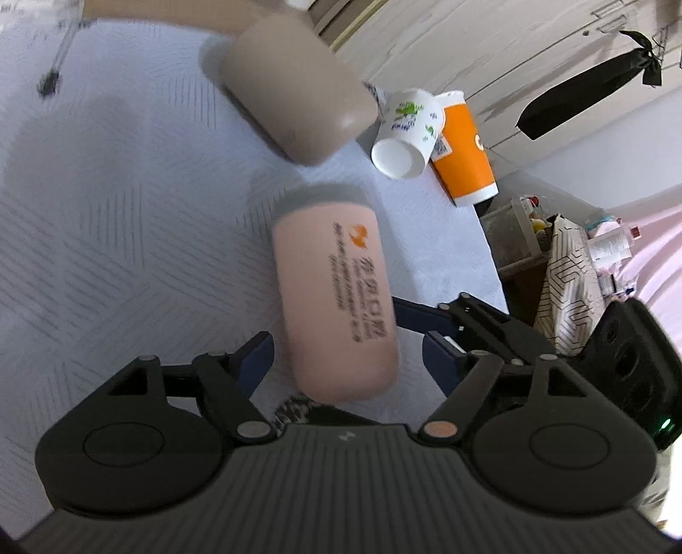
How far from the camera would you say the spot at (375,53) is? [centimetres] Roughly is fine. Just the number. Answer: 52
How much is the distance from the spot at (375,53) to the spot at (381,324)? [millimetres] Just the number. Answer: 574
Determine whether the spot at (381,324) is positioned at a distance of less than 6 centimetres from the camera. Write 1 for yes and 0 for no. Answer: 0
